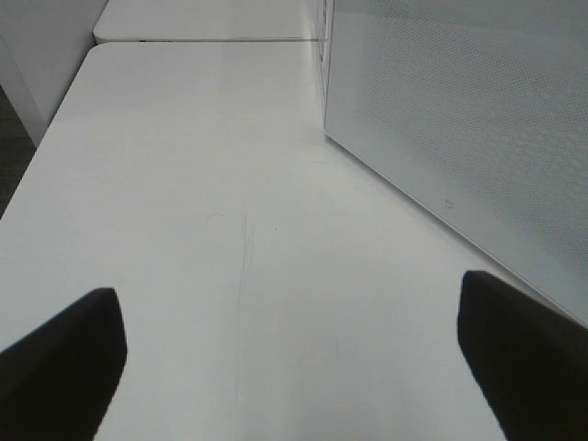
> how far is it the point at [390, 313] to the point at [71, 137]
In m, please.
0.437
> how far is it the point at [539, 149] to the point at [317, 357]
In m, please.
0.237
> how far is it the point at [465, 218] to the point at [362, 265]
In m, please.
0.110
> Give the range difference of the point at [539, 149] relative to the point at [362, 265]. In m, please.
-0.100
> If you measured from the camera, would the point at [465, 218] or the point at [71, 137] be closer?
point at [465, 218]
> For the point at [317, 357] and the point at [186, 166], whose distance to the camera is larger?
point at [186, 166]
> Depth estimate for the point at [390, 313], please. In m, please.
0.405
